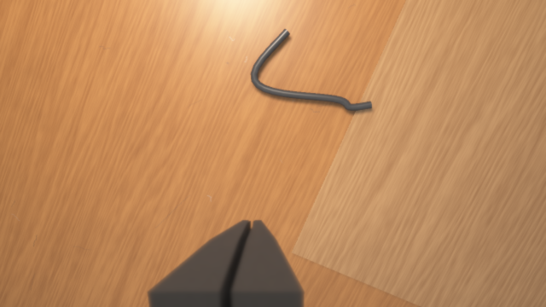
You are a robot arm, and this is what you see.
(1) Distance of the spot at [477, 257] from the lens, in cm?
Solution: From where the picture was taken, the spot at [477, 257] is about 28.7 centimetres away.
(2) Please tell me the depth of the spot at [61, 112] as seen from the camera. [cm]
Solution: The camera sees the spot at [61, 112] at a depth of 28.8 centimetres.
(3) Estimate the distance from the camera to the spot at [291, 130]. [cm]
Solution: The spot at [291, 130] lies at roughly 28.1 centimetres from the camera.
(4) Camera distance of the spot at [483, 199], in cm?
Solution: The spot at [483, 199] has a depth from the camera of 28.0 centimetres.
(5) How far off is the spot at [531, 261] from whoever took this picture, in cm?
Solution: Relative to the camera, the spot at [531, 261] sits at a depth of 28.5 centimetres.
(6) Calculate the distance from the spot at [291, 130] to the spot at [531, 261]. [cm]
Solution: The distance from the spot at [291, 130] to the spot at [531, 261] is 24.3 centimetres.
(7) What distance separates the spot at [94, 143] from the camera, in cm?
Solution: The picture puts the spot at [94, 143] at a depth of 29.1 centimetres.
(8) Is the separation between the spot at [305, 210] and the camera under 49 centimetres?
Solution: Yes.
